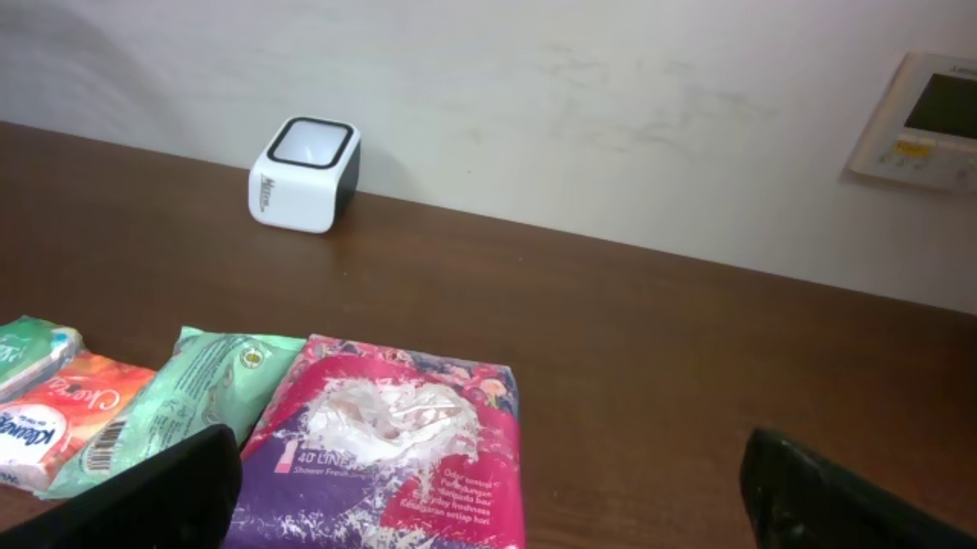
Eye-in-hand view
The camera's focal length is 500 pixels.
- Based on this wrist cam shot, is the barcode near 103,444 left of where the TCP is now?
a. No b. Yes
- b.
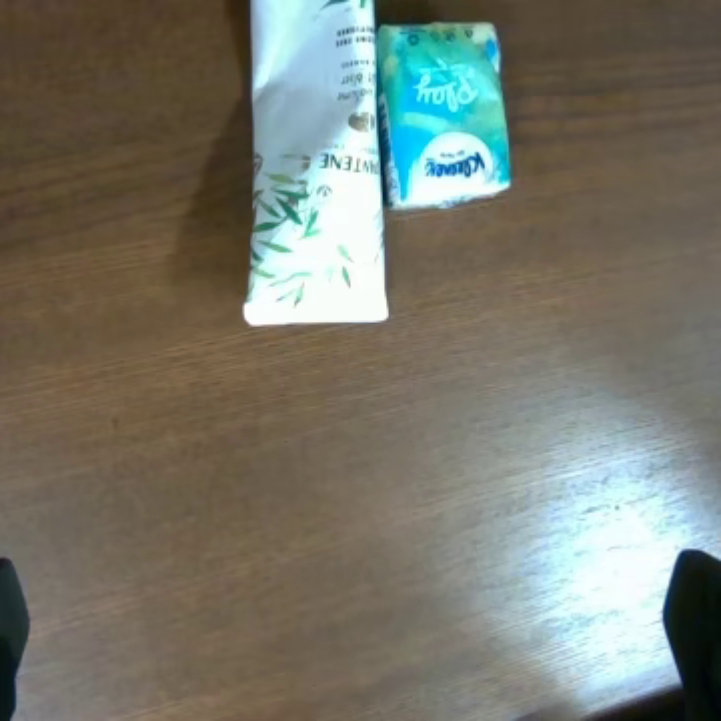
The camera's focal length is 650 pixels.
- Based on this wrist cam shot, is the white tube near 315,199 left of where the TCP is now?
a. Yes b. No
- a.
